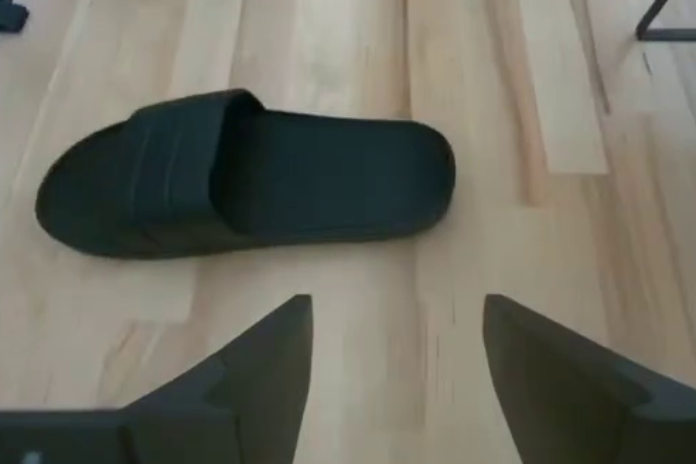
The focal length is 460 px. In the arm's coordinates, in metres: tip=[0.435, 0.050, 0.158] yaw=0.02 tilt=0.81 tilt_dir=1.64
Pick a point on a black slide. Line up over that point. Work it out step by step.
Black slide: at (218, 176)
Going straight down, the gripper lands at: (393, 389)
Offset right in the picture: about -0.095 m
Offset up in the picture: about 0.106 m
Picture right, in the arm's axes = (cos(yaw), sin(yaw)) = (cos(0.02), sin(0.02)) = (1.000, 0.020)
Picture up, in the arm's axes = (-sin(yaw), cos(yaw)) = (-0.020, 1.000)
Move = offset right * picture right + offset up * picture up = -0.095 * (1.000, 0.020) + 0.106 * (-0.020, 1.000) = (-0.097, 0.104) m
Target = tip + move = (0.435, 0.050) + (-0.097, 0.104) = (0.338, 0.154) m
Distance to move = sqrt((-0.097)^2 + 0.104^2) = 0.142 m
Lined up before the move (within 0.02 m)? 0.142 >= 0.02, so no
